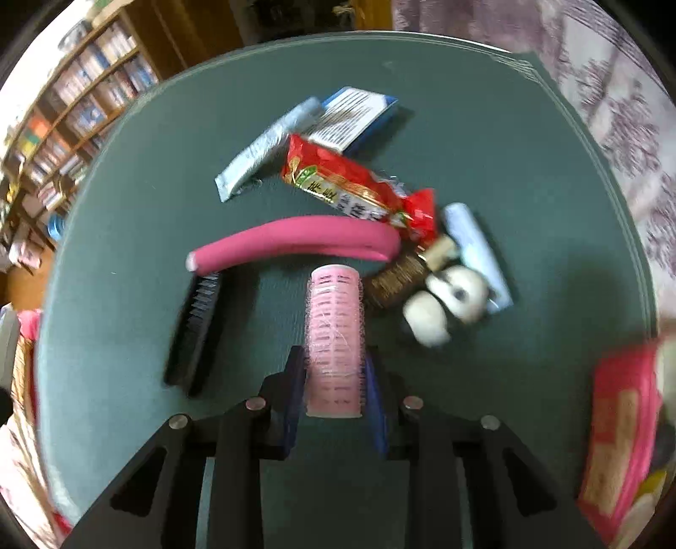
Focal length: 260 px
Q: Estimate the camera's range to the surface at (298, 360).
A: Maybe 10.7 cm.
Q: Compute the depth difference, the surface at (176, 375) minus the surface at (315, 493).
A: The gap is 2.8 cm.
Q: How far is the surface at (177, 229) from me, looking through this camera?
A: The camera is 18.6 cm from the surface at (177, 229).
Q: Tell me how far into the scene the surface at (469, 98) sits, measured from the camera.
A: The camera is 19.8 cm from the surface at (469, 98).
Q: dist the surface at (469, 98) to the surface at (315, 493)?
A: About 37.2 cm apart.
